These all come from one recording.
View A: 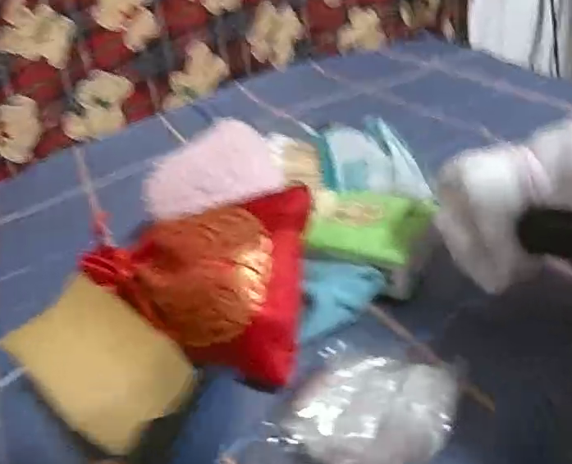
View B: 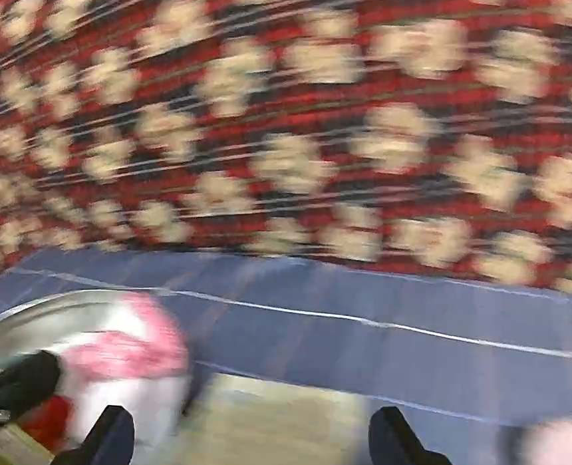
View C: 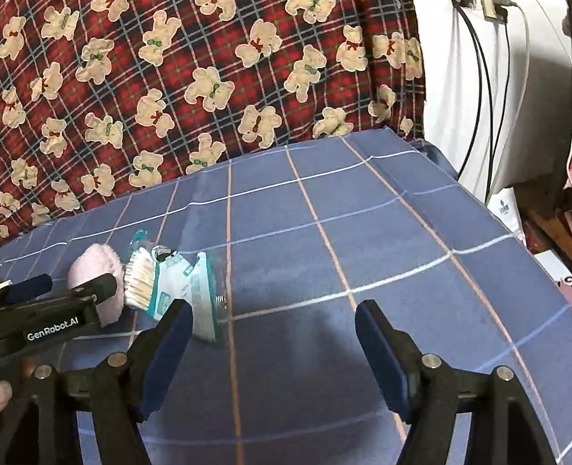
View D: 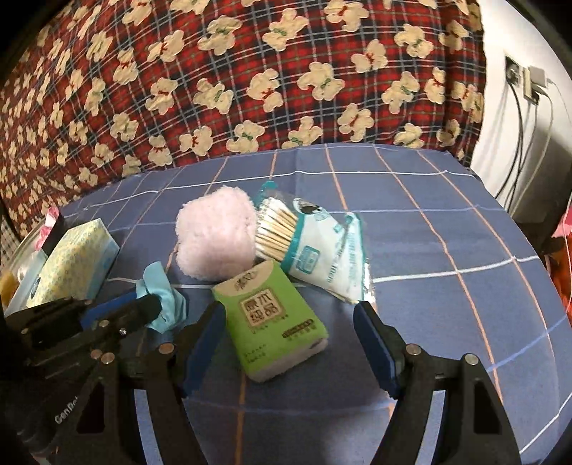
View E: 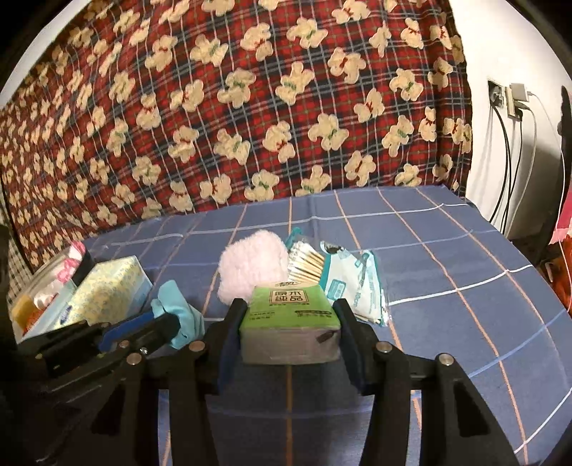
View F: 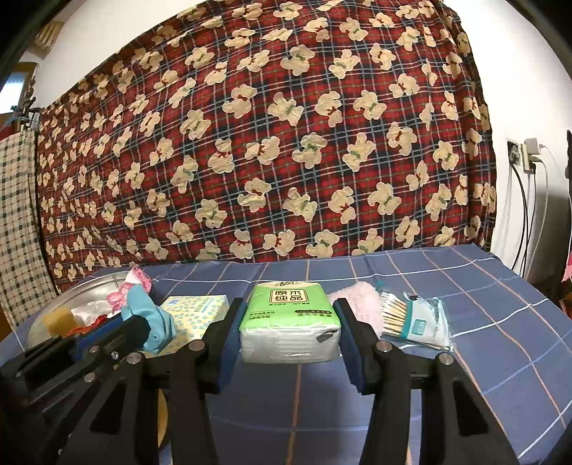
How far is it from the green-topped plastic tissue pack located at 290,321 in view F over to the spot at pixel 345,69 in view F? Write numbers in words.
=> Forty-nine centimetres.
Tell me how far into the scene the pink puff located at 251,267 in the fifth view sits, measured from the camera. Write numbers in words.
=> Eighteen centimetres.
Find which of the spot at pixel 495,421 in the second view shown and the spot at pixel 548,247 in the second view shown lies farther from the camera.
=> The spot at pixel 548,247 in the second view shown.
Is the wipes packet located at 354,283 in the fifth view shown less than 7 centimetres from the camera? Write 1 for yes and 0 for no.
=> 0
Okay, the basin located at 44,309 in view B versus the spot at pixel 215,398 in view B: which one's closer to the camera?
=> The spot at pixel 215,398 in view B.
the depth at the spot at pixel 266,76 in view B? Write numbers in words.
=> Thirty-eight centimetres.
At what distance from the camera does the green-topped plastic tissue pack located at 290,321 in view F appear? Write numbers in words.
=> Ten centimetres.
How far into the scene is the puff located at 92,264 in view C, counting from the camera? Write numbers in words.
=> Eighteen centimetres.
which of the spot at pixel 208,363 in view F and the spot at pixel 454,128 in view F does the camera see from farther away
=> The spot at pixel 454,128 in view F.
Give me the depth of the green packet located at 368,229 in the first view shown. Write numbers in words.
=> Twenty-two centimetres.
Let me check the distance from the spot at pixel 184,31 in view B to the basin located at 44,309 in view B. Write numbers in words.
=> Thirty-one centimetres.
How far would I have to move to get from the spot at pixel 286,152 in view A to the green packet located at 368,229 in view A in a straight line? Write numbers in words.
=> Nine centimetres.
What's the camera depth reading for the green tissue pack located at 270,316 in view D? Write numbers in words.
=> Twelve centimetres.
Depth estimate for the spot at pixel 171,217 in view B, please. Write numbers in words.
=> Fifty-one centimetres.
